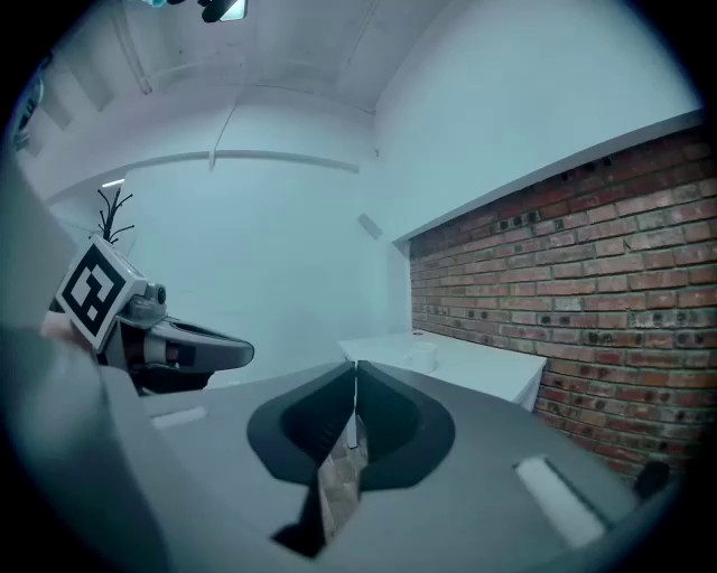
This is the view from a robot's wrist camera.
- dist pixel <499, 282> to the cup at <421, 356> (mm): 492
- real distance pixel <429, 269> to pixel <383, 303> (mm): 399
- Euclidean distance pixel <368, 190> to pixel <281, 274> (mm): 930
- the cup at <421, 356> distance to camera (mm): 511
- pixel <429, 269> camera depth (mm): 1045
